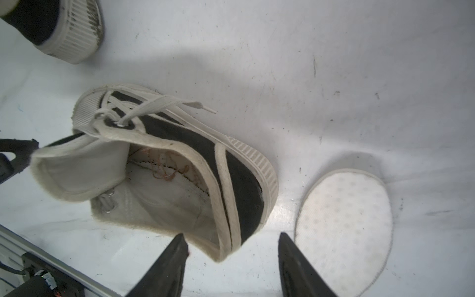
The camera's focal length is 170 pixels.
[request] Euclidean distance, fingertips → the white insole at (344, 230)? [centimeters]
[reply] Around 12.2 cm to the white insole at (344, 230).
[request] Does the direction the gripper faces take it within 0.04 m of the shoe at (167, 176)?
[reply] no
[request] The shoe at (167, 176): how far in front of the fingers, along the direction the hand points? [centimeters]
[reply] 8.5 cm.
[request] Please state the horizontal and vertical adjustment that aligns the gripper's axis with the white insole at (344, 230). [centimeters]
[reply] The gripper should go 10.4 cm to the right and 4.5 cm down.
